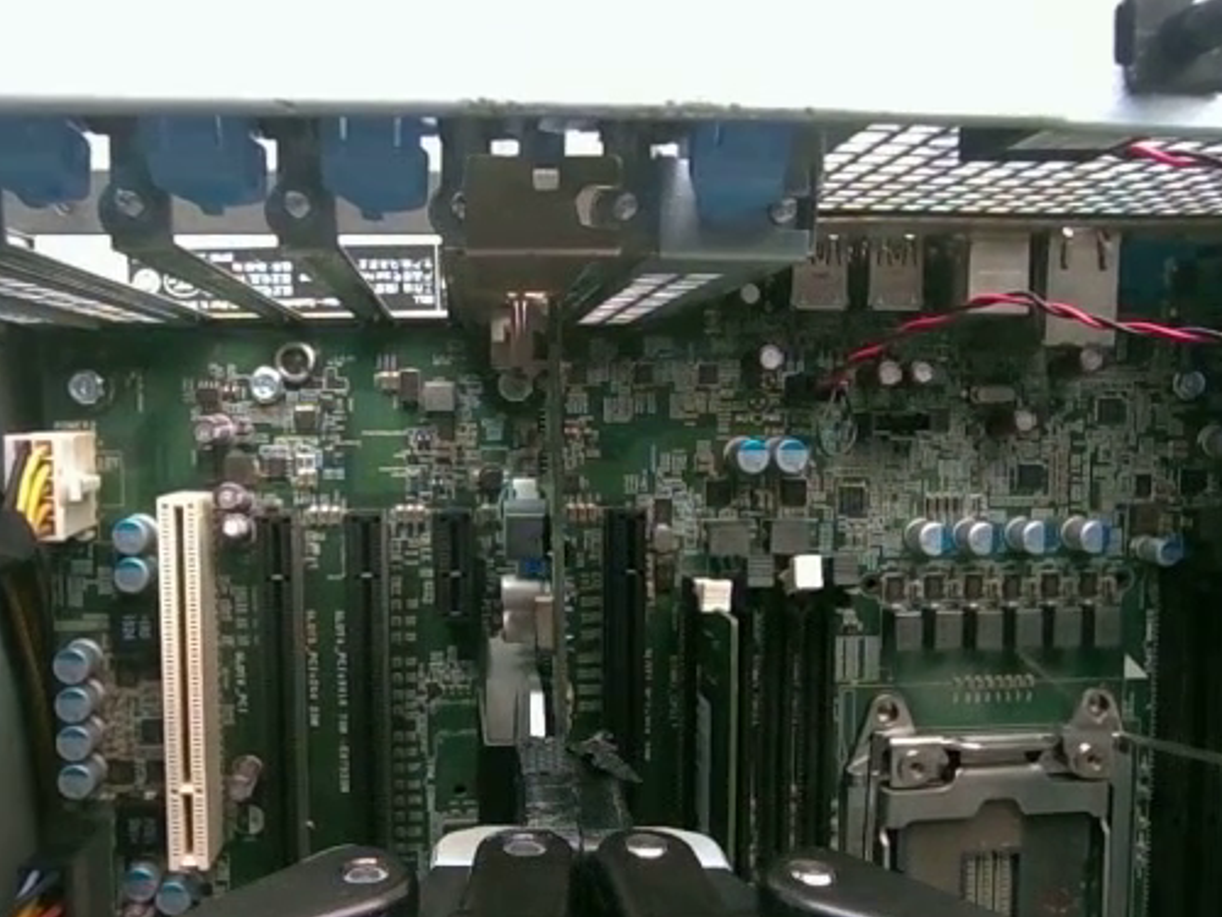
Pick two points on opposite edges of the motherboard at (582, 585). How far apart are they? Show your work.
True span: about 27.3 cm
Endpoints: (55, 569), (1159, 603)
Span in the image = sqrt((1159 - 55)^2 + (603 - 569)^2) = 1105 px
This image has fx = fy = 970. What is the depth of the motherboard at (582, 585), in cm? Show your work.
Depth = focal length * true span / span in the image = 970 * 27.3 / 1105 = 24.0 cm
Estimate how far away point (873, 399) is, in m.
0.234
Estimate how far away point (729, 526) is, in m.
0.232
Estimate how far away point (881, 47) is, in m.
0.080
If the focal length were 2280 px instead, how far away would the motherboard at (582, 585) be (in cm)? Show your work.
Depth = focal length * true span / span in the image = 2280 * 27.3 / 1105 = 56.3 cm
